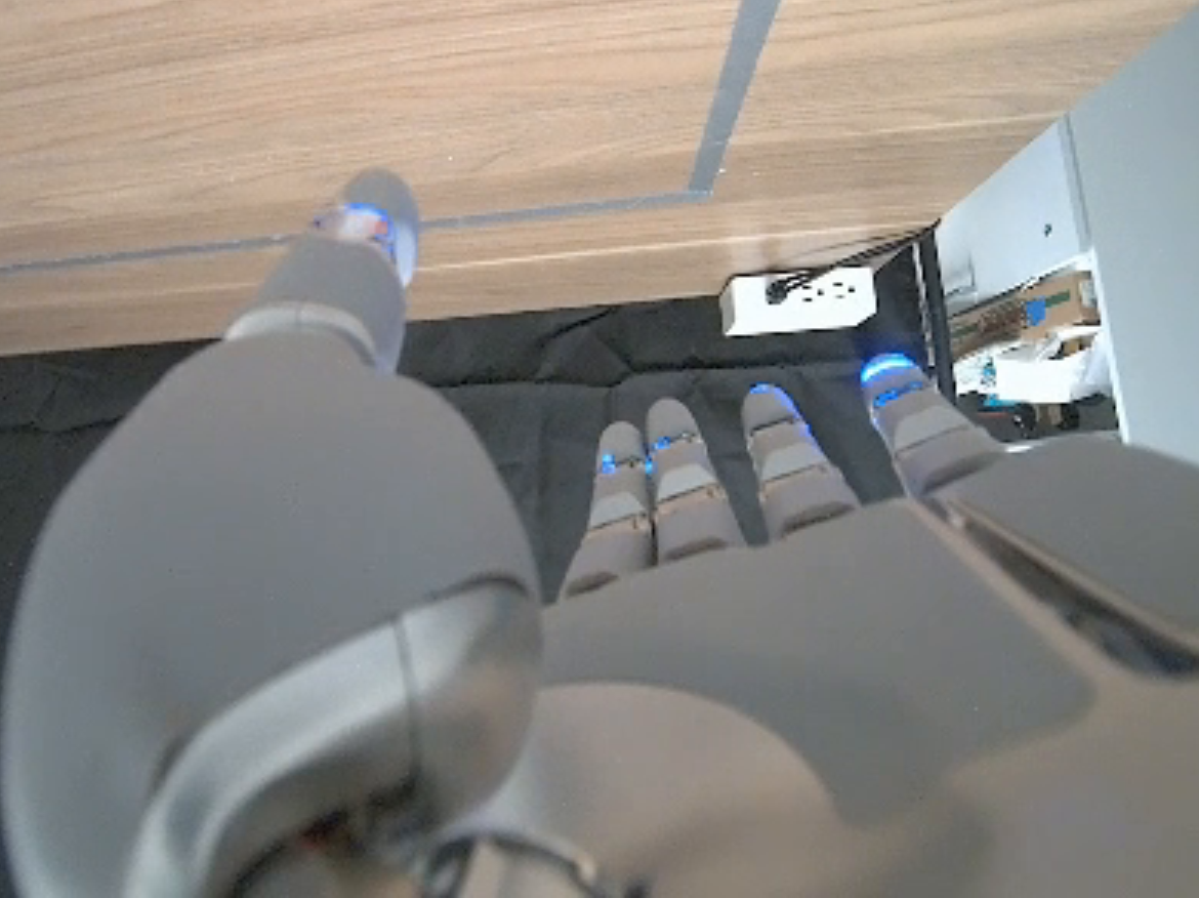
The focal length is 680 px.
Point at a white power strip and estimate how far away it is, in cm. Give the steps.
Pixel: (813, 293)
Edges: (720, 308), (873, 297)
Apparent span = √((873 − 720)² + (308 − 297)²) = 153 px
Physical span ≈ 15.1 cm
Distance = focal length × physical span ÷ apparent span = 680 × 15.1 ÷ 153 = 67.1 cm
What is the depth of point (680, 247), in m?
0.62
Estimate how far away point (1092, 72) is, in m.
0.39
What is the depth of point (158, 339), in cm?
83.1
